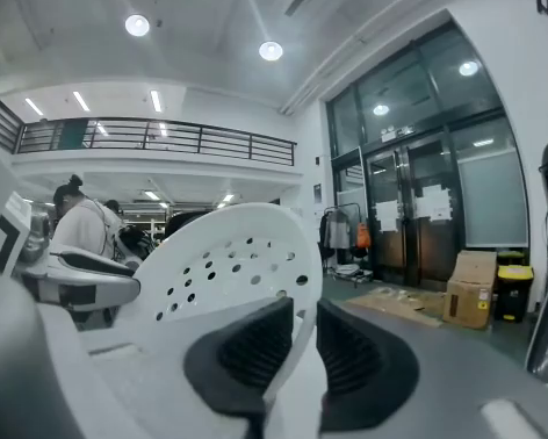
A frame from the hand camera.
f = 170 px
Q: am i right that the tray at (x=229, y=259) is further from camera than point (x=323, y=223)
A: no
